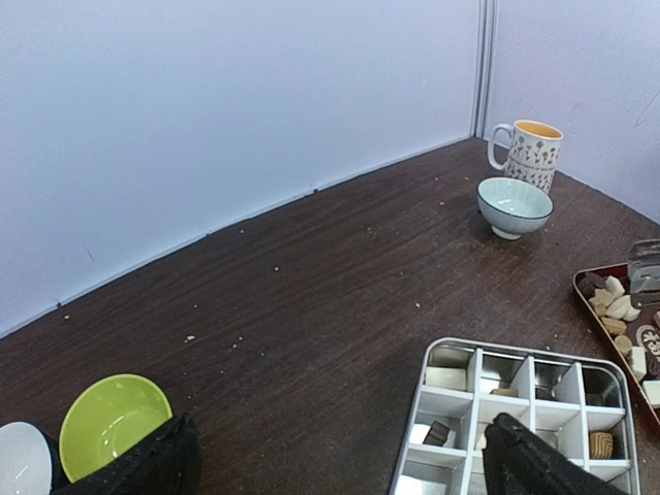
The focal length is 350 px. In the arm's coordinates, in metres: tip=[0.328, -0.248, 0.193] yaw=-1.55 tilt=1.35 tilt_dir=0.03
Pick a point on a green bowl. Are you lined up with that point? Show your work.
Green bowl: pixel (122, 407)
Going straight down, the gripper lands: below the image
Offset right in the image: about -0.210 m
Offset up in the image: about 0.077 m
Image right, in the arm's axes = (cos(yaw), sin(yaw)) = (cos(-1.55), sin(-1.55)) = (0.021, -1.000)
Image up, in the arm's axes = (-sin(yaw), cos(yaw)) = (1.000, 0.021)
Move = offset right * image right + offset up * image up = -0.210 * (0.021, -1.000) + 0.077 * (1.000, 0.021) = (0.073, 0.212) m
New position = tip + move = (0.328, -0.248) + (0.073, 0.212) = (0.401, -0.036) m
Length of the move = sqrt(0.073^2 + 0.212^2) = 0.224 m
Lined up (within 0.02 m)? 0.224 >= 0.02, so no
